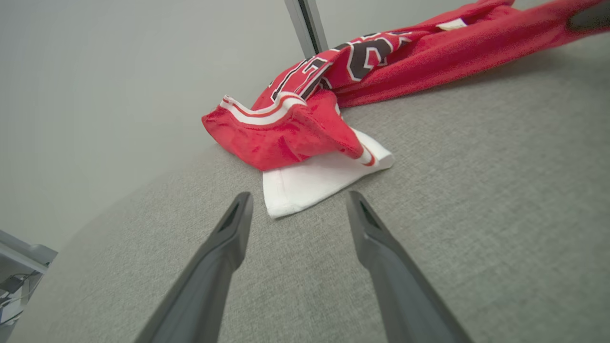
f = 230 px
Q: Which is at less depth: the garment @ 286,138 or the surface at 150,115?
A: the garment @ 286,138
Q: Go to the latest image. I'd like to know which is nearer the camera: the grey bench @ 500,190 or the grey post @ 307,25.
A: the grey bench
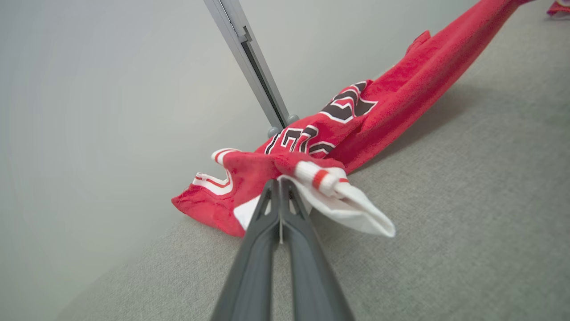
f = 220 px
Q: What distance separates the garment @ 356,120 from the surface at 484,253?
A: 13.2 cm
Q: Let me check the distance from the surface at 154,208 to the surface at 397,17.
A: 93.4 cm
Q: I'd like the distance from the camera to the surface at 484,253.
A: 13.1 cm
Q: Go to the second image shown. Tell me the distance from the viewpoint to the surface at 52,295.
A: 57.1 cm
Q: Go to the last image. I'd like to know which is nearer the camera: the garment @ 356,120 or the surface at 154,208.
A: the garment @ 356,120
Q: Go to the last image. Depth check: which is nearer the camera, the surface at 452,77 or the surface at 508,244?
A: the surface at 508,244
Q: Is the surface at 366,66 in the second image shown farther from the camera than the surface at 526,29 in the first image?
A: yep
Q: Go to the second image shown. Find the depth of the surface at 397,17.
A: 66.4 cm
